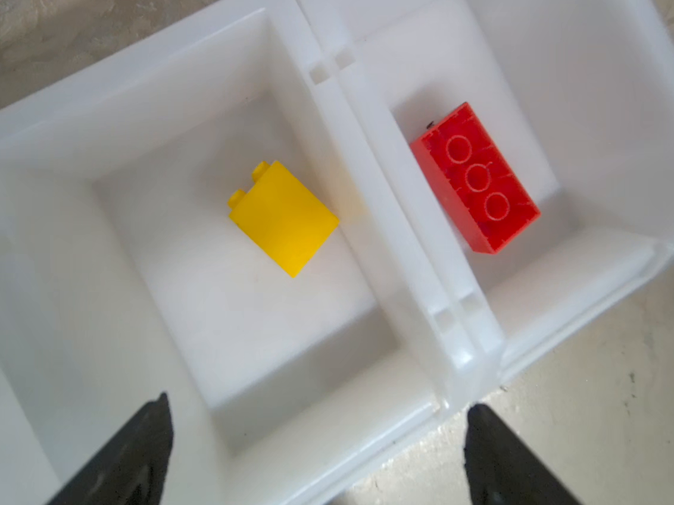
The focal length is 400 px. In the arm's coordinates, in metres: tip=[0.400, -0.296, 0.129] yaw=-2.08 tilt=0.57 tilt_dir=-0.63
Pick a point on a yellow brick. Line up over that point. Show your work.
Yellow brick: at (284, 219)
Spot straight below the gripper: (298, 330)
Offset right in the picture ≈ -0.007 m
Offset up in the picture ≈ 0.051 m
Picture right, in the arm's axes = (cos(yaw), sin(yaw)) = (cos(-2.08), sin(-2.08)) = (-0.487, -0.873)
Picture up, in the arm's axes = (-sin(yaw), cos(yaw)) = (0.873, -0.487)
Move = offset right × picture right + offset up × picture up = -0.007 × (-0.487, -0.873) + 0.051 × (0.873, -0.487) = (0.048, -0.019) m
Target = tip + move = (0.400, -0.296) + (0.048, -0.019) = (0.448, -0.315) m
Distance to move = √(0.048² + (-0.019)²) = 0.052 m
Lined up before moving (within 0.02 m)? 0.052 ≥ 0.02, so no
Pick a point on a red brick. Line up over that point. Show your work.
Red brick: at (477, 178)
Spot straight below the gripper: (298, 330)
Offset right in the picture ≈ 0.088 m
Offset up in the picture ≈ 0.072 m
Picture right, in the arm's axes = (cos(yaw), sin(yaw)) = (cos(-2.08), sin(-2.08)) = (-0.487, -0.873)
Picture up, in the arm's axes = (-sin(yaw), cos(yaw)) = (0.873, -0.487)
Move = offset right × picture right + offset up × picture up = 0.088 × (-0.487, -0.873) + 0.072 × (0.873, -0.487) = (0.020, -0.112) m
Target = tip + move = (0.400, -0.296) + (0.020, -0.112) = (0.420, -0.408) m
Distance to move = √(0.020² + (-0.112)²) = 0.114 m
Lined up before moving (within 0.02 m)? 0.114 ≥ 0.02, so no
